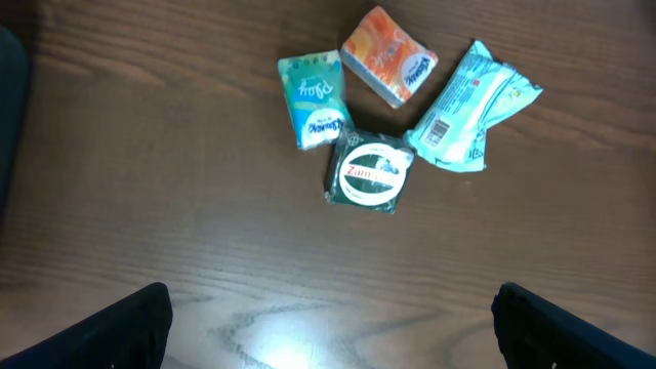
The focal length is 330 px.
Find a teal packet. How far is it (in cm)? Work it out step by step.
Location: (488, 91)
Endpoints: (434, 164), (508, 66)
Span in the image = √((508 - 434)² + (164 - 66)²) = 123 px
Physical span ≈ 10.7 cm
Depth = focal length · physical span / span in the image = 330 · 10.7 / 123 = 28.7 cm
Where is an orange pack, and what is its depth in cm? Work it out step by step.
Location: (383, 55)
Endpoints: (355, 29), (419, 85)
Span in the image = √((419 - 355)² + (85 - 29)²) = 85 px
Physical span ≈ 7.3 cm
Depth = focal length · physical span / span in the image = 330 · 7.3 / 85 = 28.3 cm
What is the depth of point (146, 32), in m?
0.289
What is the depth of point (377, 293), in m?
0.316
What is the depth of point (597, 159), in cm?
34.6
